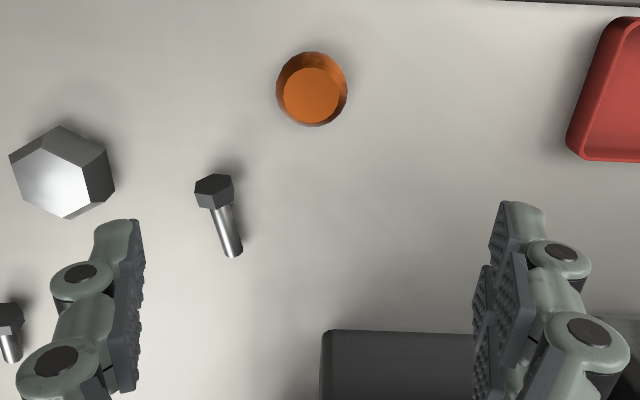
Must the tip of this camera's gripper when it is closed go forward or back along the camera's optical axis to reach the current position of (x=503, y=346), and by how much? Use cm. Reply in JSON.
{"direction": "back", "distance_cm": 4.8}

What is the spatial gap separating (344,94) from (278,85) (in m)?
0.043

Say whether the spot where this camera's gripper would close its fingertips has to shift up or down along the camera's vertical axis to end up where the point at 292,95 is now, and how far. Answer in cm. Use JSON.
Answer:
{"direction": "up", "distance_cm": 8.4}

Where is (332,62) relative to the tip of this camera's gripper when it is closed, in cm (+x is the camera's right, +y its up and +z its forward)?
(0.9, 10.4, 11.9)

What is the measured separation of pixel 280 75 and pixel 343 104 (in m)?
0.045

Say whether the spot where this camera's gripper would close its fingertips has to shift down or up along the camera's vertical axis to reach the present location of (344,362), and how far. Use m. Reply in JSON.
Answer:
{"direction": "down", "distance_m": 0.127}

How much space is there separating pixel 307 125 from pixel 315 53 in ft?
0.152

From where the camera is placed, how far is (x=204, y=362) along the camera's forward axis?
1.390 ft

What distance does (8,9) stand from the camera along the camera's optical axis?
26.3 cm

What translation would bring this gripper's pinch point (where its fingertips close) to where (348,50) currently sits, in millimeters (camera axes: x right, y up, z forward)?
(20, 116, 129)

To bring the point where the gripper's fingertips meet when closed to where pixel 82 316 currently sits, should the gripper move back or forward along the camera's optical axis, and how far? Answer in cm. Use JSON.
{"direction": "back", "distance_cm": 4.6}

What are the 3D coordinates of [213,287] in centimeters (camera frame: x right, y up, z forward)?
(-9.6, -7.9, 37.4)

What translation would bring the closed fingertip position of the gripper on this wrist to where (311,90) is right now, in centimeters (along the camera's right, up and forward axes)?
(-0.4, 8.7, 12.0)

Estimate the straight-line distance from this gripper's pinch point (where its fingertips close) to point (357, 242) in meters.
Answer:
0.208

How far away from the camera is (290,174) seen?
0.318 metres

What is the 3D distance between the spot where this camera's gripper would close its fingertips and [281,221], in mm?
197

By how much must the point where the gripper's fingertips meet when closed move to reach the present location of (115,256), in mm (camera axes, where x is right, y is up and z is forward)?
(-57, 1, -27)

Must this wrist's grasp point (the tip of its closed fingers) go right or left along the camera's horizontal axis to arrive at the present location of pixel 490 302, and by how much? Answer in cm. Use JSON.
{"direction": "right", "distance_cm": 5.5}

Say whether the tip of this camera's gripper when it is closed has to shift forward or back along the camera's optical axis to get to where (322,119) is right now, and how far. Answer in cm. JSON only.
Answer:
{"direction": "forward", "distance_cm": 12.9}

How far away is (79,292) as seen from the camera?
10.5cm
